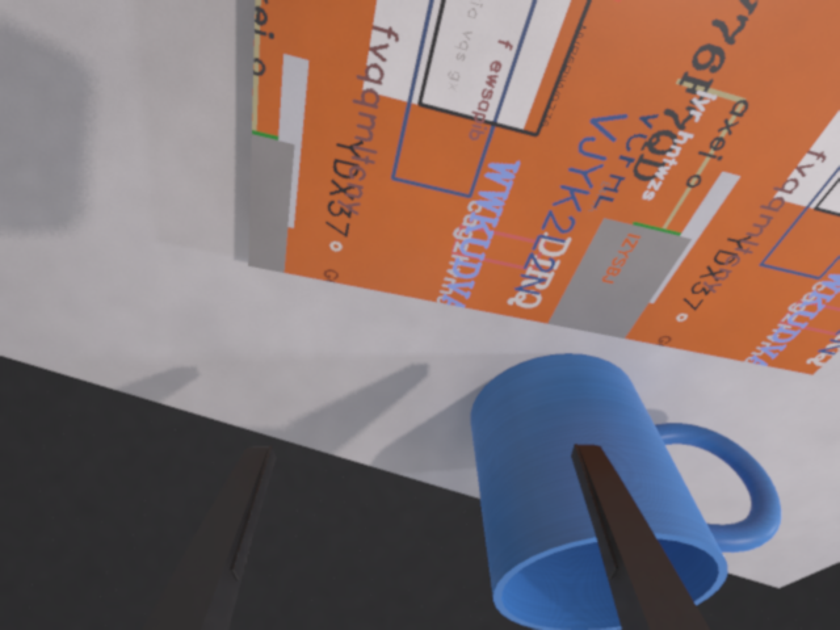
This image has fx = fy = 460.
**Question:** from the fingertips, is pixel (832, 481) under 10 cm away
a: No b: Yes
**Answer:** a: No

**Question:** How far is pixel (546, 587) from my fingertips?
a: 3.0 cm b: 6.0 cm c: 24.9 cm d: 12.2 cm
**Answer:** d: 12.2 cm

**Question:** Would the gripper have to move left or right to meet the mug?
a: right b: left
**Answer:** a: right

**Question:** How much more must the gripper move forward for its fingers to be level with the mug (centimetres)?
**Answer:** 0.6 cm

